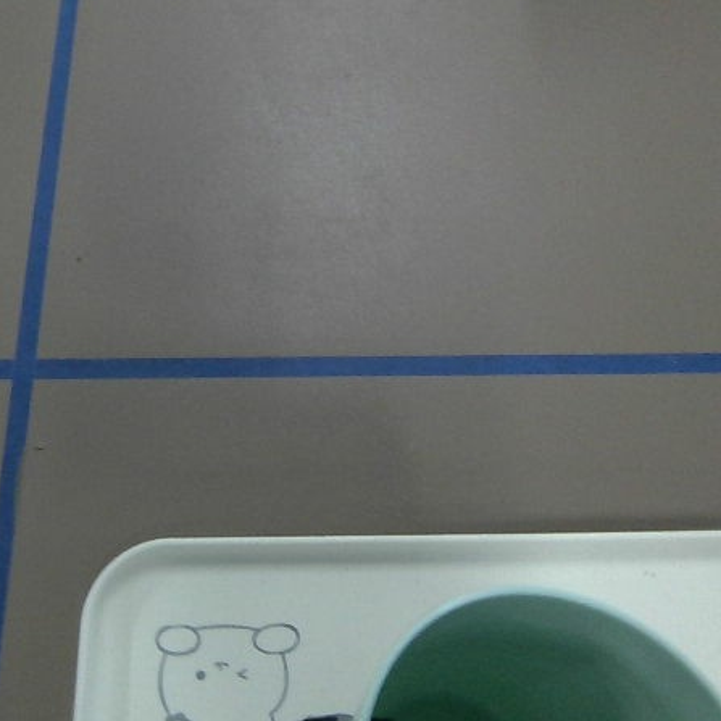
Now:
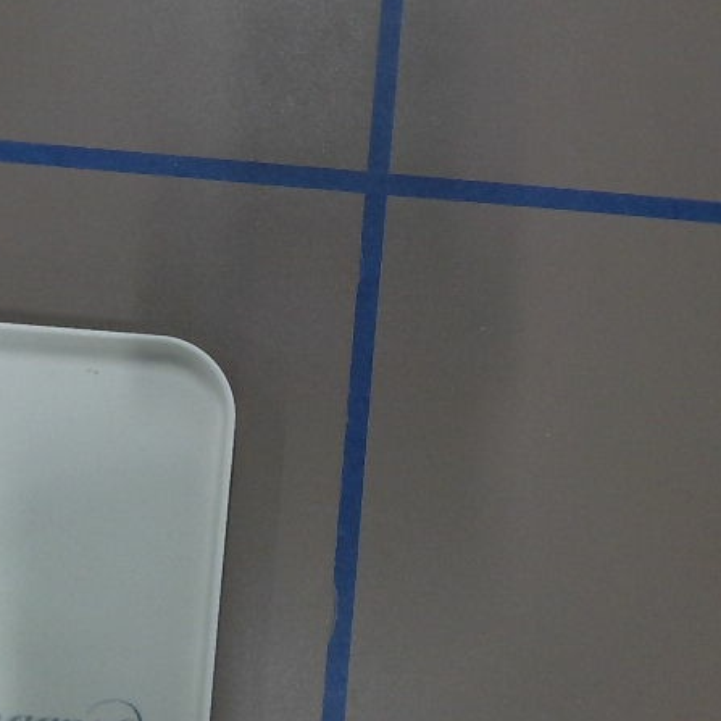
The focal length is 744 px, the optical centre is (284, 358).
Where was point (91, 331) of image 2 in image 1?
[659, 534]
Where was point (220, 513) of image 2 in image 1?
out of view
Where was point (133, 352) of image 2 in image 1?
[693, 550]
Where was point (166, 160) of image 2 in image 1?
[666, 358]
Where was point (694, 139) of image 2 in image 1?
out of view
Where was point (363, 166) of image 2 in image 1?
out of view
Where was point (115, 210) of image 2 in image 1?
[629, 410]
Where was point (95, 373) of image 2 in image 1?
[656, 577]
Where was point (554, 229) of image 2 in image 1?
out of view
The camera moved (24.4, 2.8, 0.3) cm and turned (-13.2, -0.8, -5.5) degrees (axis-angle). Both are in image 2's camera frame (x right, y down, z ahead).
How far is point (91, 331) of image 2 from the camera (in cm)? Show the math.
In image 1: (659, 534)
Lens distortion: small
Corrected for the turn = (659, 534) rotated by (13.2, 0.8, 5.5) degrees = (650, 395)
Shift in x = 650 - 91 = 559 px
Pixels from centre = 650 - 284 = 366 px
Depth = (focal length * move right - pixels from centre * move ahead) / shift = (744 * 24.4 - 366 * 0.3) / 559 = (18153.6 - 109.8) / 559 = 18043.8 / 559 = 32.3 cm
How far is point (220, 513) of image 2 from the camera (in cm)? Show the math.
In image 1: out of view, so can't triangulate
Depth: about 32.9 cm
